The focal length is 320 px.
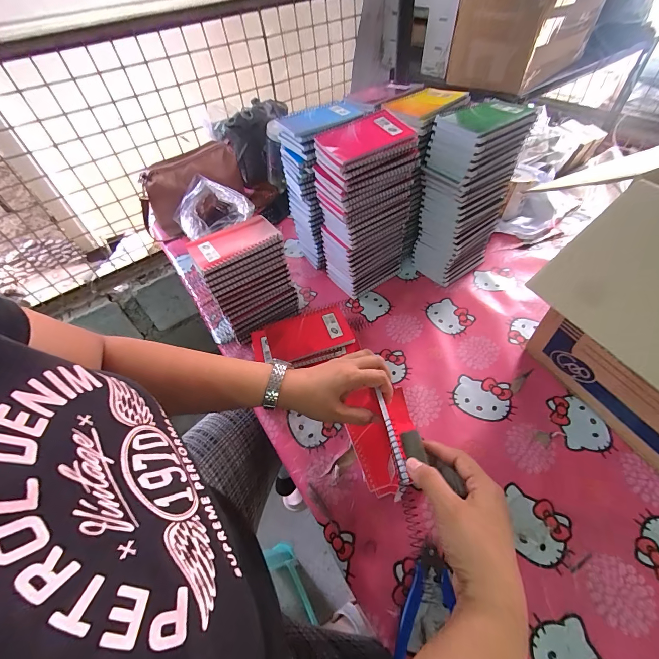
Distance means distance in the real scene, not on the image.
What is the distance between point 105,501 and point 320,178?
48.2 centimetres

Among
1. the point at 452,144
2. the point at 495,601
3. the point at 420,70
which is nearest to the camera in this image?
the point at 495,601

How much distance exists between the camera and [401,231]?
24.21 inches

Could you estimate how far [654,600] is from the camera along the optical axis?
0.345m

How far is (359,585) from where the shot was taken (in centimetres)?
37.2

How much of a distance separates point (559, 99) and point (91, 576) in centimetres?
203.9

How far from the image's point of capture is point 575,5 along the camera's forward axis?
0.788 metres

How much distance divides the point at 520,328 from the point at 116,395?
0.600m

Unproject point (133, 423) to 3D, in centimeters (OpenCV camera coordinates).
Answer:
(-14.5, 6.9, 24.0)

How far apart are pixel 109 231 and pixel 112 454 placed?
3.127ft

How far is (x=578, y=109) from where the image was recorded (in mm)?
1439

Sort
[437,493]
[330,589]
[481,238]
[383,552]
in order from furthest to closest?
[330,589]
[481,238]
[383,552]
[437,493]

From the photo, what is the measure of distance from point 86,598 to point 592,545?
487mm

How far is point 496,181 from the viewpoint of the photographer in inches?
21.14

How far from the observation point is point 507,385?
0.509 m

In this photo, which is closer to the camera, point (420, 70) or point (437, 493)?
point (437, 493)

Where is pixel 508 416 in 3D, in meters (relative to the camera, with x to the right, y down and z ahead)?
(0.263, 0.127, 0.479)

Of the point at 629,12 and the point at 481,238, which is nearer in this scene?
the point at 481,238

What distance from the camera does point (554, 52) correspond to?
867mm

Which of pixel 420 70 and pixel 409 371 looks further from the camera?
pixel 420 70

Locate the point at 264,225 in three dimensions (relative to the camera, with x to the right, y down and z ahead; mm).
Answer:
(-129, -209, 643)

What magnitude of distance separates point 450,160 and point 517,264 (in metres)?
0.299

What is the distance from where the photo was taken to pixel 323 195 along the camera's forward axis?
538 millimetres
